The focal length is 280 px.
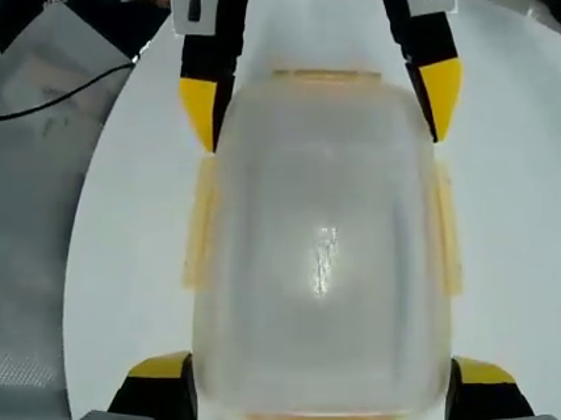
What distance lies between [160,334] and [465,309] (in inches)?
8.59

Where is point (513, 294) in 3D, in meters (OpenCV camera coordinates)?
(0.175, 0.061, 0.149)

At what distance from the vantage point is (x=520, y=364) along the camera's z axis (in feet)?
0.415

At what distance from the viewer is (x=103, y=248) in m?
0.205

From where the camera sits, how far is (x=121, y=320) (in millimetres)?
180

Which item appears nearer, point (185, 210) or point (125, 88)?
point (185, 210)

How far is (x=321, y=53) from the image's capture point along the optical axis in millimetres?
257

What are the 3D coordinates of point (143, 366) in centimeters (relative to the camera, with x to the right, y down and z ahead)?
(-5.4, 5.7, 8.4)

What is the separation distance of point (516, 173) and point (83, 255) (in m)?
0.402

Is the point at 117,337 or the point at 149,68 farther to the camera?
the point at 149,68

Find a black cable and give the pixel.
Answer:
(17,114)

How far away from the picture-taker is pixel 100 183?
0.232 m

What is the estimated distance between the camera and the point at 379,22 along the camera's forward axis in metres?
0.278

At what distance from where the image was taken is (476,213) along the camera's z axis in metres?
0.176

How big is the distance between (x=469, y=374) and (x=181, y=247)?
191mm

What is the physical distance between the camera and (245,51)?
0.272 m

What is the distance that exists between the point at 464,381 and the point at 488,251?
5.48 inches
